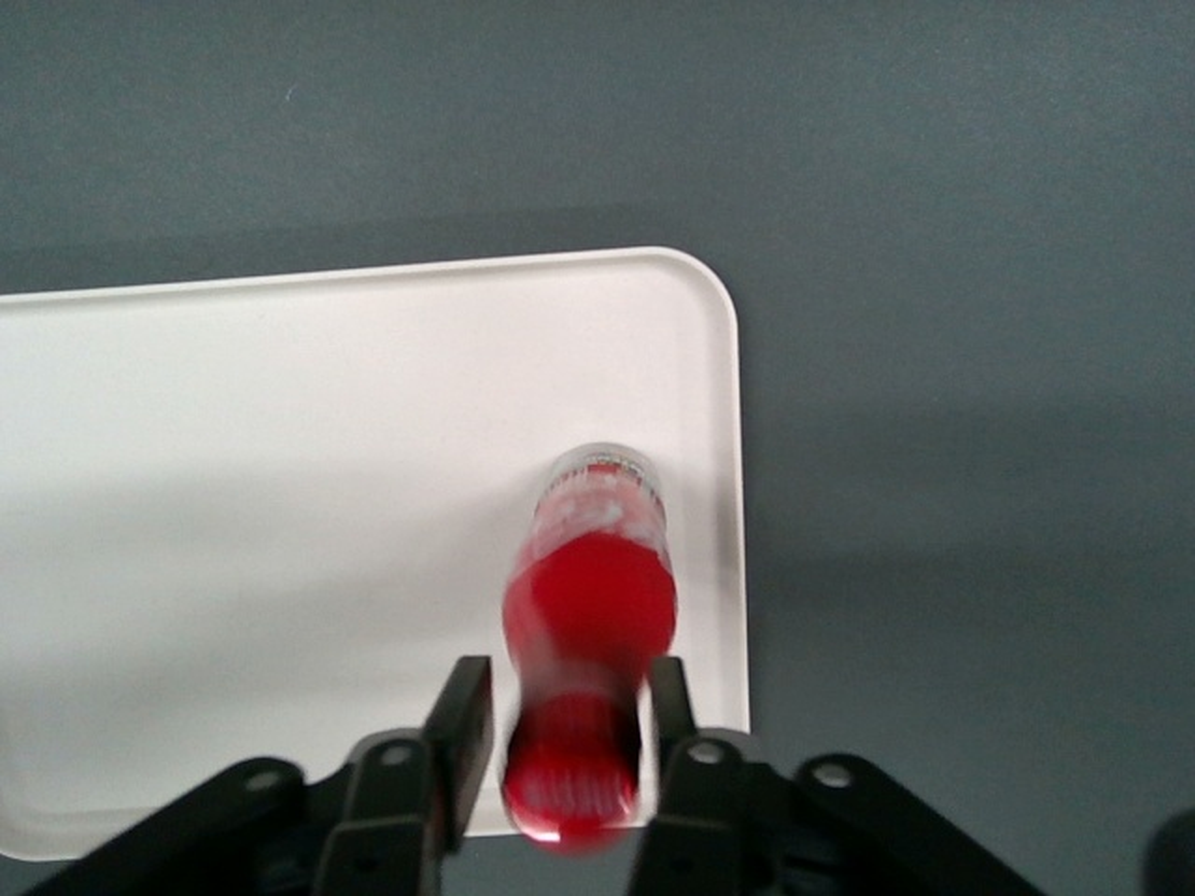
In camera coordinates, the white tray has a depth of 309 millimetres.
